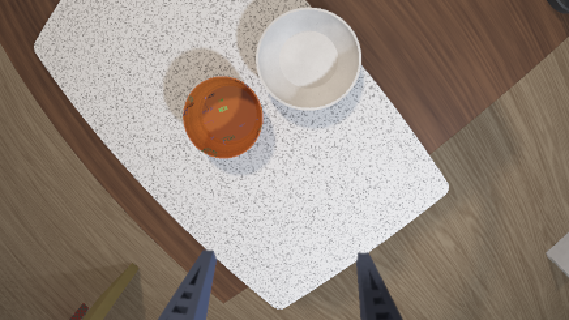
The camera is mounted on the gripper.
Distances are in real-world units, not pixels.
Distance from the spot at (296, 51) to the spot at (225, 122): 11.4 cm
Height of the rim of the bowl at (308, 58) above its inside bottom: 2.5 cm
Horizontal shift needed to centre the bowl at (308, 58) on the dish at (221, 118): 10.9 cm
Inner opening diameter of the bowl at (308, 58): 10.3 cm
